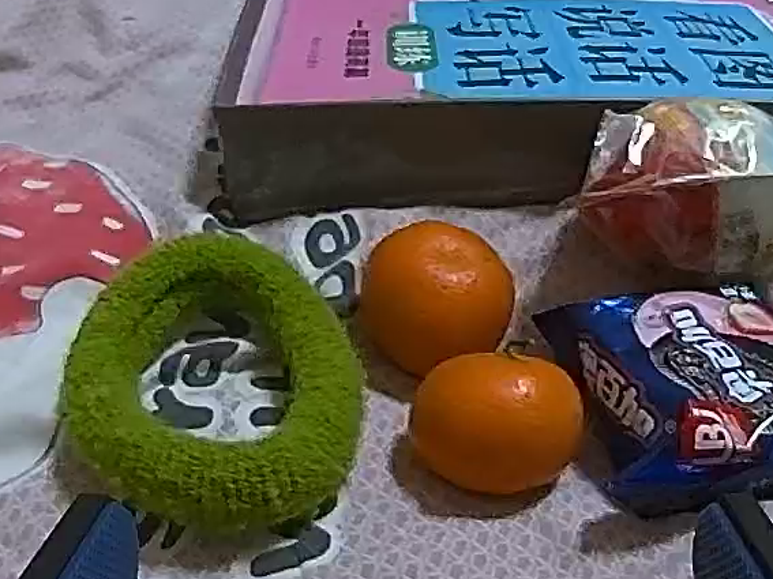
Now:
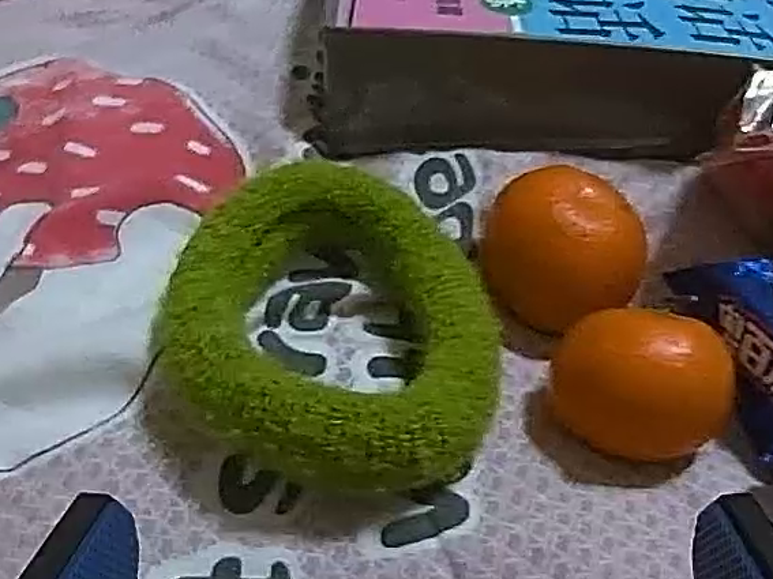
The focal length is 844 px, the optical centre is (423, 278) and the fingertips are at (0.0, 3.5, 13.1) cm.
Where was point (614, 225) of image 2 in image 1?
[476, 275]
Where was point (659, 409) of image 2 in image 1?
[500, 447]
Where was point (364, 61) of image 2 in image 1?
[261, 135]
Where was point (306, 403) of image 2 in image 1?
[170, 453]
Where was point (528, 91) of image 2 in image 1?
[420, 149]
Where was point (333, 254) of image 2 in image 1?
[227, 316]
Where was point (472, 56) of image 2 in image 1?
[361, 121]
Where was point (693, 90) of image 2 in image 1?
[566, 137]
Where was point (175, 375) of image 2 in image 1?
[73, 432]
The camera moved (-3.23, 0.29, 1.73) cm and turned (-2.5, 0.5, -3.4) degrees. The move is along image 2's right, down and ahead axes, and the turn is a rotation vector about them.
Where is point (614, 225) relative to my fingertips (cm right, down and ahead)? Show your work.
In image 1: (476, 275)
Lens distortion: small
Corrected for the turn = (476, 275) rotated by (2.5, -0.5, 3.4) degrees = (470, 241)
Parallax in x = 470 - 614 = -144 px
Pixels from centre = 470 - 423 = 47 px
Depth = (focal length × move right - pixels from centre × move ahead) / parallax = (844 × (-3.23) - 47 × 1.73) / (-144) = (-2726.12 - 81.31) / (-144) = -2807.43 / (-144) = 19.5 cm
Right of the camera = (x - centre x) × depth / focal length = (614 - 423) × 19.5 / 844 = 4.4 cm
Down from the camera = (y - centre y) × depth / focal length = (225 - 278) × 19.5 / 844 = -1.2 cm
From the fingertips = (right, down, depth) - fingertips = (4.4, -1.2, 19.5) - (0.0, 3.5, 13.1) = (4.4, -4.7, 6.4) cm
Between the fingers? no
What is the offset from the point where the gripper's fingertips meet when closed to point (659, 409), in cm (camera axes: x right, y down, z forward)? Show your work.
In image 1: (500, 447)
Lens distortion: small
Corrected for the turn = (500, 447) rotated by (2.5, -0.5, 3.4) degrees = (483, 413)
Parallax in x = 483 - 659 = -176 px
Pixels from centre = 483 - 423 = 60 px
Depth = (focal length × move right - pixels from centre × move ahead) / parallax = (844 × (-3.23) - 60 × 1.73) / (-176) = (-2726.12 - 103.8) / (-176) = -2829.92 / (-176) = 16.1 cm
Right of the camera ≈ 4.7 cm
Down from the camera ≈ 2.6 cm
From the fingertips = (right, down, depth) - fingertips = (4.7, 2.6, 16.1) - (0.0, 3.5, 13.1) = (4.7, -0.9, 3.0) cm
Between the fingers? no
